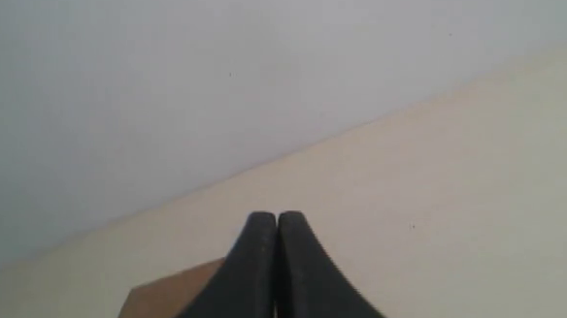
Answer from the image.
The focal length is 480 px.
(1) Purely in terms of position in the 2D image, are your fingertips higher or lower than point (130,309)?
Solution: higher
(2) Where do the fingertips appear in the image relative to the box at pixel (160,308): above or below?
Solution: above
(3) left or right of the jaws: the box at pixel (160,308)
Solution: left
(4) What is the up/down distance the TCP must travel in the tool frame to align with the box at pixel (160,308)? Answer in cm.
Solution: down: 22.2 centimetres
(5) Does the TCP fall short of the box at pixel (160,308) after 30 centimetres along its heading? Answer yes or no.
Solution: no
